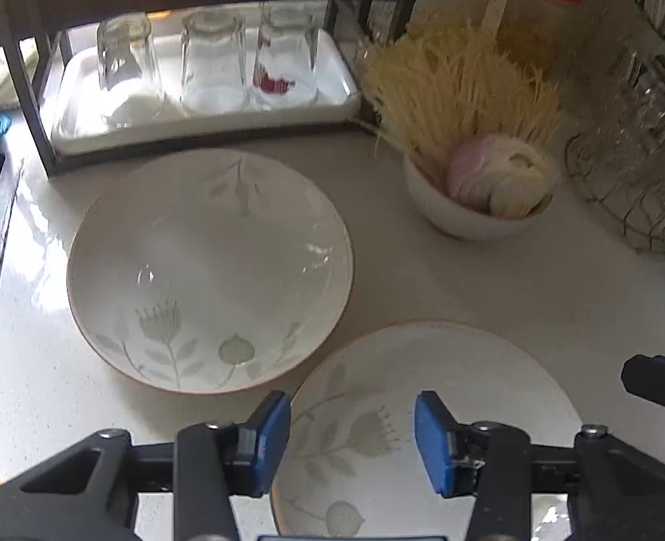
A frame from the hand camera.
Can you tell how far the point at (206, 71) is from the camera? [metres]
Around 0.401m.
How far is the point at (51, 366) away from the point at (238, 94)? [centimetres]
Roughly 27.6cm in a straight line.
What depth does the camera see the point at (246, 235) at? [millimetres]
It's 350mm away.
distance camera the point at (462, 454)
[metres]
Close to 0.101m.
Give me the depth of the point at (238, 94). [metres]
0.414m from the camera.
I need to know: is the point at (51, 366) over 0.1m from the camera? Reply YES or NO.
YES
